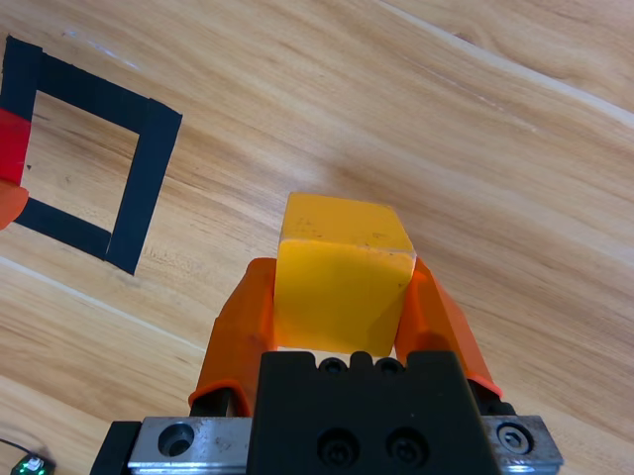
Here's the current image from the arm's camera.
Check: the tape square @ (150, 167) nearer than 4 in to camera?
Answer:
no
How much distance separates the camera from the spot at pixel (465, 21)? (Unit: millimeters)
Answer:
178 mm
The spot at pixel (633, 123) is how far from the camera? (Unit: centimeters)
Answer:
18.1 cm
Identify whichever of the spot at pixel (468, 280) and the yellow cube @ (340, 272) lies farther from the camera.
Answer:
the spot at pixel (468, 280)
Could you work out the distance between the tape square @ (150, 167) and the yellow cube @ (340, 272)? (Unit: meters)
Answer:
0.148 m
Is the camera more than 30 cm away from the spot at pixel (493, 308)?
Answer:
no
